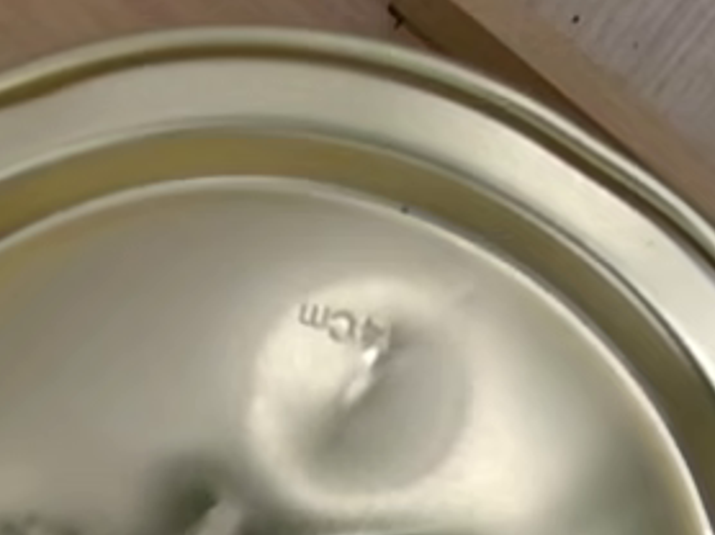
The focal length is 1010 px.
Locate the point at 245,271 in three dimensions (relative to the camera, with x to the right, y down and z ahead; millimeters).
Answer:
(-15, 1, 132)

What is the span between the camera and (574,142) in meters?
0.133

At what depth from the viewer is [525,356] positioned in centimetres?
13.1

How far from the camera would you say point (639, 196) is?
0.435 feet

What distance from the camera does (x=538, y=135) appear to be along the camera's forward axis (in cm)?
13.2

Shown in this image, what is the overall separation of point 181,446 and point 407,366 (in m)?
0.031

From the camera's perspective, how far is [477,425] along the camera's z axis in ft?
0.425

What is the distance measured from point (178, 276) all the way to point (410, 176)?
1.30 inches

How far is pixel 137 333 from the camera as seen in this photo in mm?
131

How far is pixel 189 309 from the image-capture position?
13.1cm

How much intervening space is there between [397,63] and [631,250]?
3.9cm

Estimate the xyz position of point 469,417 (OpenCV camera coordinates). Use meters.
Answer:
(0.014, 0.020, 0.130)

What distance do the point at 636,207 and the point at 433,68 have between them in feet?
0.105

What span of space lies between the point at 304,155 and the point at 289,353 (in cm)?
2.6

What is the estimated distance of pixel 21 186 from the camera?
0.130 meters

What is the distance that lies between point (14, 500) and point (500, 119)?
0.080 m

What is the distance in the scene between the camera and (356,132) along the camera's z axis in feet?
0.432

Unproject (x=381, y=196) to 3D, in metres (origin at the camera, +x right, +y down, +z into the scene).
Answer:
(0.003, -0.009, 0.133)
